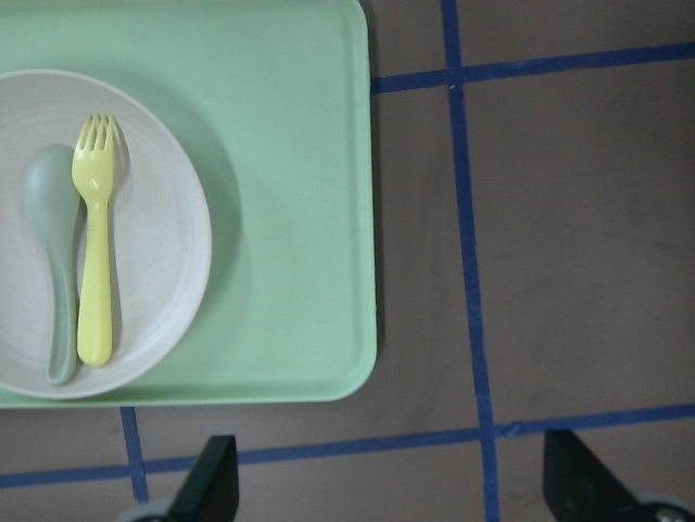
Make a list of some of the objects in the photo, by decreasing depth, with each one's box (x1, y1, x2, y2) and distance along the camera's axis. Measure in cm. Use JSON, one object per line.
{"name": "white plate", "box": [0, 71, 212, 399], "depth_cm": 33.0}
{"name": "light green tray", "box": [0, 0, 376, 408], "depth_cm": 32.1}
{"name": "pale green spoon", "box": [24, 145, 80, 385], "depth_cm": 32.0}
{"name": "yellow fork", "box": [72, 114, 115, 366], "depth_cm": 31.3}

